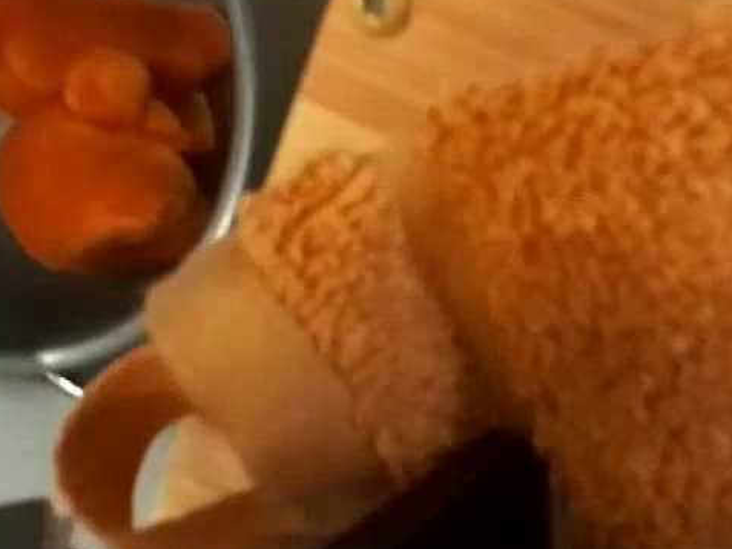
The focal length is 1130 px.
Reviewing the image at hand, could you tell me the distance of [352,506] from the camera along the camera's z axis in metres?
0.119

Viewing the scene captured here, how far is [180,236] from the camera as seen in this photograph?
22.4 cm

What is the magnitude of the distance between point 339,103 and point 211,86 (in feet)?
0.333

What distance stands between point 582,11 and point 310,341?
0.052 m

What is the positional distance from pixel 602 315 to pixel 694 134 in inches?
0.82

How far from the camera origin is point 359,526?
0.111m

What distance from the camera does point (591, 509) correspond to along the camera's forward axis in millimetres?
117

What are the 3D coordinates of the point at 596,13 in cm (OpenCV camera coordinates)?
(2.7, -3.2, 13.3)

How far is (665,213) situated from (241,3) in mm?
102

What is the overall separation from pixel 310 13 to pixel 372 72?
0.227 feet

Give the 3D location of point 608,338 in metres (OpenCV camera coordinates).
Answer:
(0.024, 0.006, 0.112)

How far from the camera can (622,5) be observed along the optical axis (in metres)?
0.132

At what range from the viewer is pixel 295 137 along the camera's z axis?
149mm

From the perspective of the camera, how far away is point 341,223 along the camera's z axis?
11.9 centimetres

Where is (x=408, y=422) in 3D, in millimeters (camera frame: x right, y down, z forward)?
(5, 16, 120)

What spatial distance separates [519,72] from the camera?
0.137 meters

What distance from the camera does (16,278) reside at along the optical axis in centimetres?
24.5

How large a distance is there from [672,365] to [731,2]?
0.154ft
